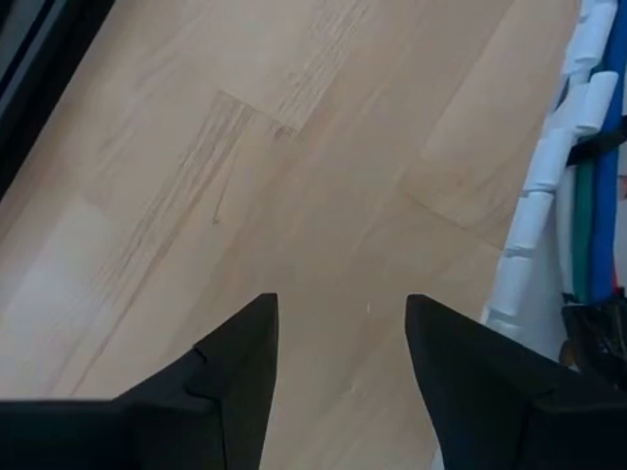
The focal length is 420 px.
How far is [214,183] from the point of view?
148 millimetres

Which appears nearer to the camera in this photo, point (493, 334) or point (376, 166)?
point (493, 334)

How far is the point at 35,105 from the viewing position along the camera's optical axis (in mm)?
179

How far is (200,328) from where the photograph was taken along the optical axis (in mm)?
145

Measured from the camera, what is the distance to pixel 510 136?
0.123 m

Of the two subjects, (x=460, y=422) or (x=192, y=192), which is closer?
(x=460, y=422)

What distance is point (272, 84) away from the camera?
14.6 cm

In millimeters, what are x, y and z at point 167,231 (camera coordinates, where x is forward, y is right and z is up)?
(152, -52, 1)

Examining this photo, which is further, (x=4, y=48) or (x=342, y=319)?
(x=4, y=48)

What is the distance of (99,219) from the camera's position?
0.532ft

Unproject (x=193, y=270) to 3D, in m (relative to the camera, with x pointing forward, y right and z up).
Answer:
(0.147, -0.042, -0.013)

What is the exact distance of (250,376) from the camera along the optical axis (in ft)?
0.241

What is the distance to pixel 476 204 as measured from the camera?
4.90 inches

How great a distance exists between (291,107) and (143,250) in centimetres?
7.4

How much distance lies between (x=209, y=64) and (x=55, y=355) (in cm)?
12.8

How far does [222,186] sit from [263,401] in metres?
0.083
